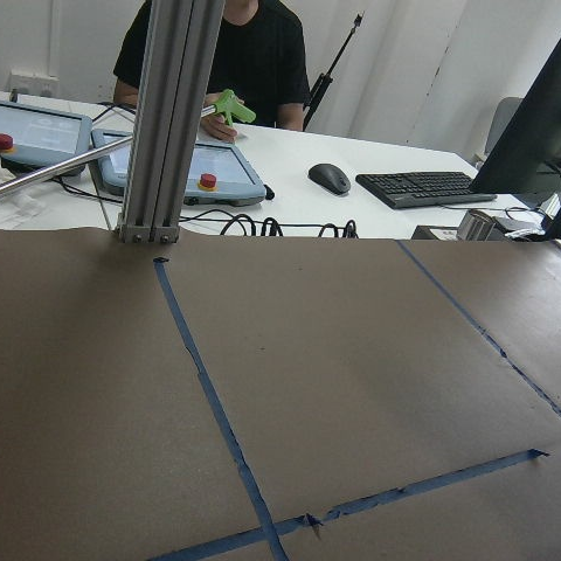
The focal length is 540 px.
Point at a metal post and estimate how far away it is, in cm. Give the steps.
Pixel: (184, 28)
Edges: (138, 115), (197, 124)
Size in pixels = √((197 - 138)² + (124 - 115)²) = 60 px
Real size ≈ 6.1 cm
Depth = focal length · real size / size in pixels = 540 · 6.1 / 60 = 54.9 cm
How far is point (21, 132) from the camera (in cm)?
93.3
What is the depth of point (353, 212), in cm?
115.8
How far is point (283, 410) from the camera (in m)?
0.503
